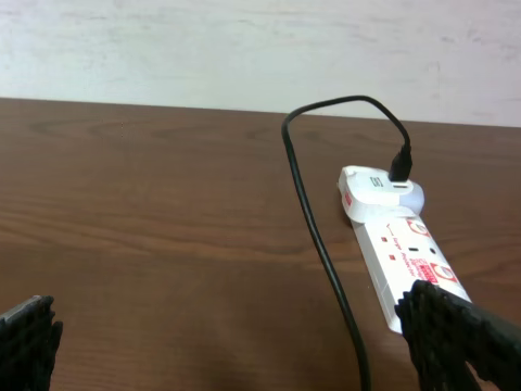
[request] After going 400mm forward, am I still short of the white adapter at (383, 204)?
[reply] no
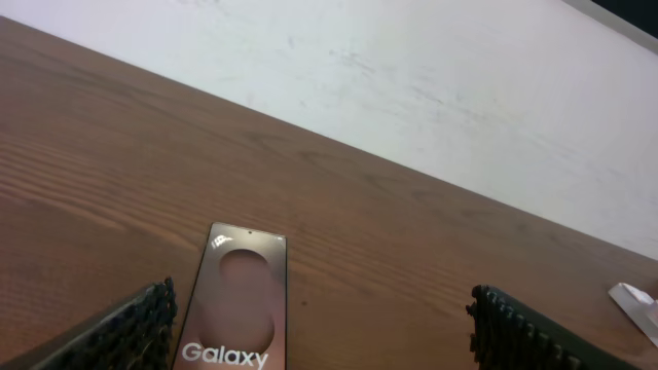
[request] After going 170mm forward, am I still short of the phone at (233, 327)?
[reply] no
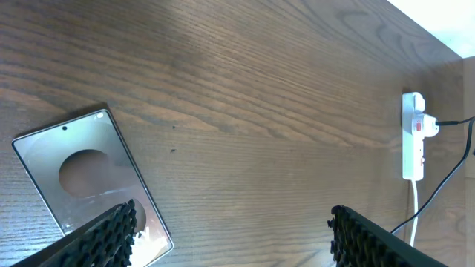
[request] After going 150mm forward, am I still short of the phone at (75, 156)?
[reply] no
